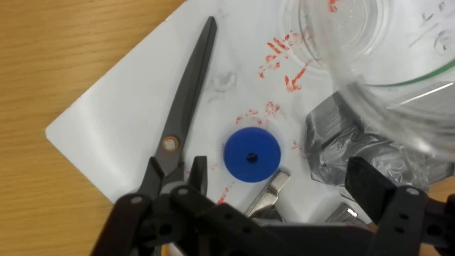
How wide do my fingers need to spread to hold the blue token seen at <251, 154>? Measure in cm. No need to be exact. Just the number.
4
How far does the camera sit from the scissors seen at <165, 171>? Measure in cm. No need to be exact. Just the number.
17
